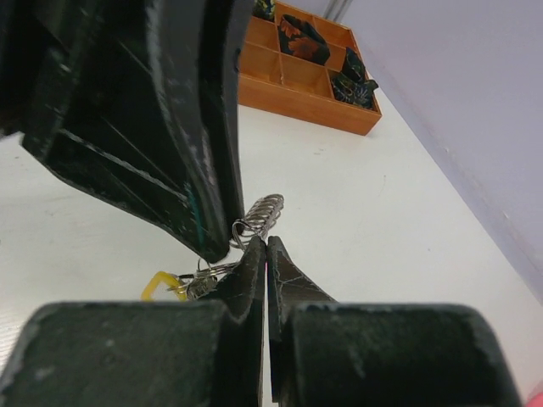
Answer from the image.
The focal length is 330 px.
**Ranking the surface at (287, 13) and the surface at (226, 114) by distance from the camera, which comes out farther?**
the surface at (287, 13)

**Which is farther from the spot the photo was taken from, the surface at (178, 36) or the surface at (254, 15)?**
the surface at (254, 15)

**When you look at this photo, can you tell me which of the two, the surface at (488, 229) or the surface at (153, 238), is positioned farther away from the camera that took it?**
the surface at (488, 229)

**For this image, determine the depth of the surface at (312, 53). Give it in inches. Round it. Don't use digits.**
twenty-one inches

**What's the length of the vector from the surface at (488, 229) to the surface at (312, 53) in inches? Round it. Don't use digits.**
sixteen inches

